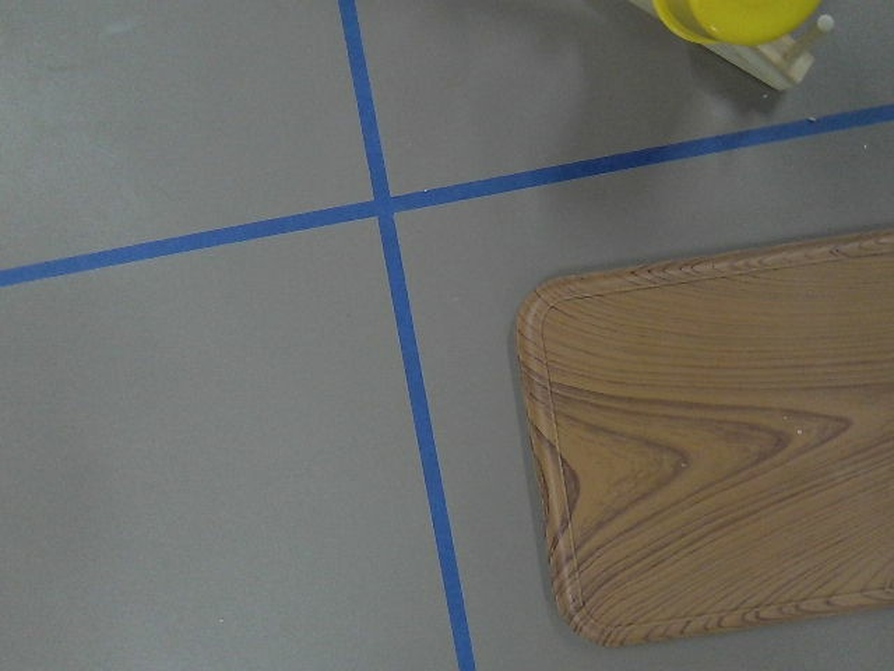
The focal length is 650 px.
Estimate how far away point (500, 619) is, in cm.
39.3
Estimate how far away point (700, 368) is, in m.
0.377
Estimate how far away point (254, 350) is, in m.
0.400
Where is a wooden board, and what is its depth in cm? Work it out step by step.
Position in the image: (708, 397)
Edges: (701, 259), (754, 623)
Size in pixels = sqrt((754 - 701)^2 + (623 - 259)^2) = 368 px
Real size: about 21.3 cm
Depth = focal length * real size / size in pixels = 650 * 21.3 / 368 = 37.6 cm
